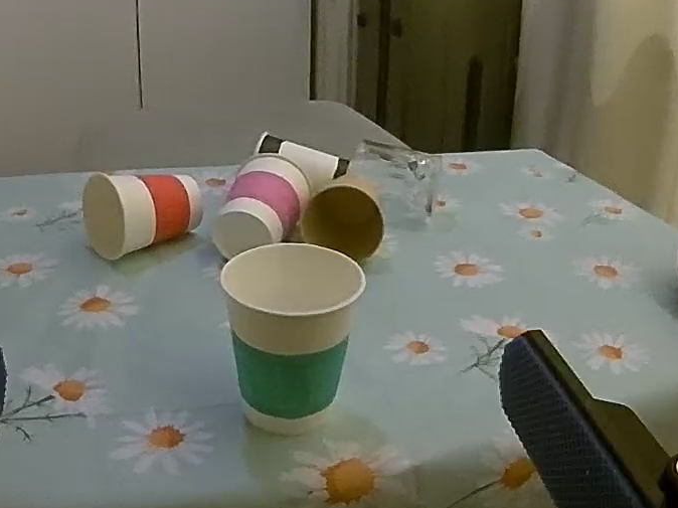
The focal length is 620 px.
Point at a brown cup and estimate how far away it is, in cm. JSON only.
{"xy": [343, 213], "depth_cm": 52.3}
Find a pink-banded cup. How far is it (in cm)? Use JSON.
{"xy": [263, 203], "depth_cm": 51.3}
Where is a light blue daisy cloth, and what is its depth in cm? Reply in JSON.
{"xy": [52, 377], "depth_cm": 36.8}
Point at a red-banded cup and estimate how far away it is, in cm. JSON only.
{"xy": [143, 213], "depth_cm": 51.1}
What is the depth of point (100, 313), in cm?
44.2
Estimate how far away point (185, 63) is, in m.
1.764
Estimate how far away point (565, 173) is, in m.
0.728
